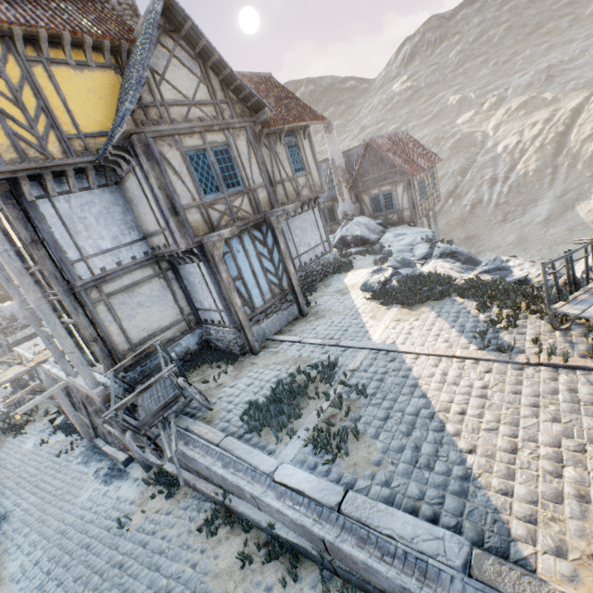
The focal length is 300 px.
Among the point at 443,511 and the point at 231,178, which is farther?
the point at 231,178

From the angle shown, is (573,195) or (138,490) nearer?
(138,490)

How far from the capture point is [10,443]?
1672 cm

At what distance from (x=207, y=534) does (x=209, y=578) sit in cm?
89

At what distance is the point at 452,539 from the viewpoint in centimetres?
358

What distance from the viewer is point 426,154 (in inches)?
896

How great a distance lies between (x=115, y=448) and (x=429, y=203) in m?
23.8

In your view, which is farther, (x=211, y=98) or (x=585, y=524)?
(x=211, y=98)

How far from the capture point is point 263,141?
38.8 ft

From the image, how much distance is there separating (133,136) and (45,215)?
3.22m

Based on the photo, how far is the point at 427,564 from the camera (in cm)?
348

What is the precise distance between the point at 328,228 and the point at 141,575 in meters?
23.0

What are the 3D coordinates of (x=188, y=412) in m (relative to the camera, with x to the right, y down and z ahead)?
(-2.92, 3.14, 8.02)

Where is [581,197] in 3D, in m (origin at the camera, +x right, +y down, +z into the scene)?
(30.70, -10.63, 31.95)

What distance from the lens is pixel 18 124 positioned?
711cm

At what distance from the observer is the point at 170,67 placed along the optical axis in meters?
8.09

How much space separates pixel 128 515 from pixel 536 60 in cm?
9466

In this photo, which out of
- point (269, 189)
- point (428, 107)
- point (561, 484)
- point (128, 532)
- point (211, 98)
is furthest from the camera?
point (428, 107)

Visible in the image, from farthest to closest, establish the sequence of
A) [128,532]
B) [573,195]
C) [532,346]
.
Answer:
1. [573,195]
2. [128,532]
3. [532,346]

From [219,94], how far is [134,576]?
1258 cm

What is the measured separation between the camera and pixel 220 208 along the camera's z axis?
918cm

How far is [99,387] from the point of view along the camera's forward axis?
346 inches

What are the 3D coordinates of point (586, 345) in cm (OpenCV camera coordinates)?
(569, 95, 581)
